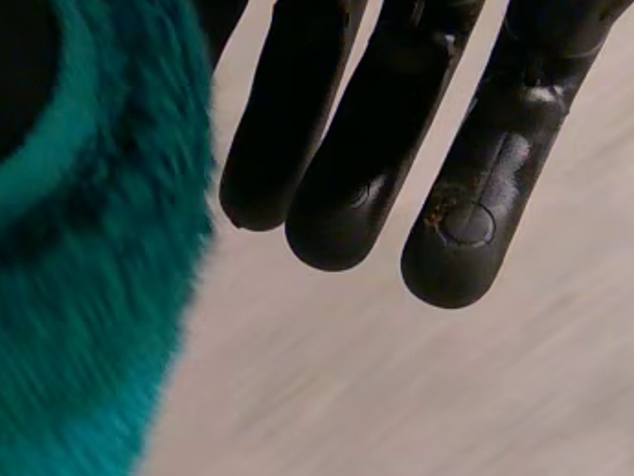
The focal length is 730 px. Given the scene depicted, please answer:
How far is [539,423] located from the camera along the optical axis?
0.419 m

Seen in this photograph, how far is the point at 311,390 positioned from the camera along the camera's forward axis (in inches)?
16.21

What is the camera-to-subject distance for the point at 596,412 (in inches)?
16.56

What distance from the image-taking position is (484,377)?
1.375ft

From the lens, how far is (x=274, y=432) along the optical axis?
0.410 meters

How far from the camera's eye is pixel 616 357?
0.426m

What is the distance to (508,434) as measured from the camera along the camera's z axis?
16.42 inches
